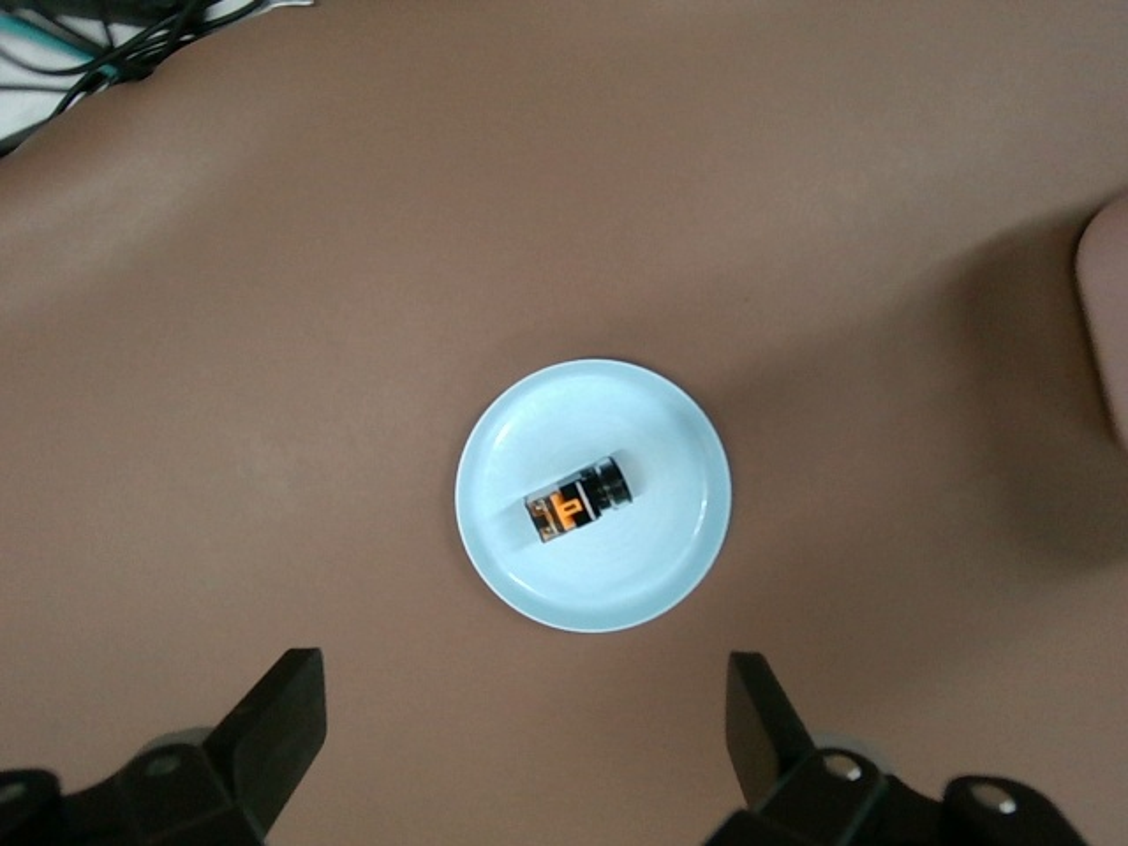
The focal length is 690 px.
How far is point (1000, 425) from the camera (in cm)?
48.5
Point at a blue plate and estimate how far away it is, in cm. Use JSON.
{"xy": [624, 568], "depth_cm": 47.7}
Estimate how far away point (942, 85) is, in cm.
46.8
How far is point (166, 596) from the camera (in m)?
0.469
